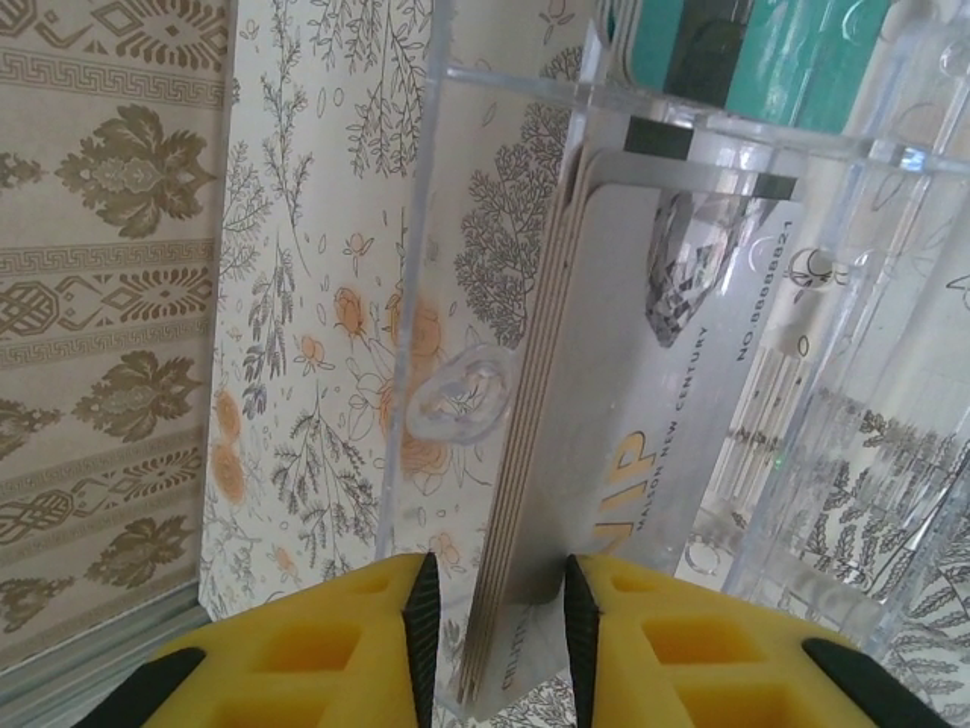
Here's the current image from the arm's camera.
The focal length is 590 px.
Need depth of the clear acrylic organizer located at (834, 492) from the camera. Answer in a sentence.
Along the camera's viewing axis, the clear acrylic organizer located at (834, 492) is 14.5 cm out.

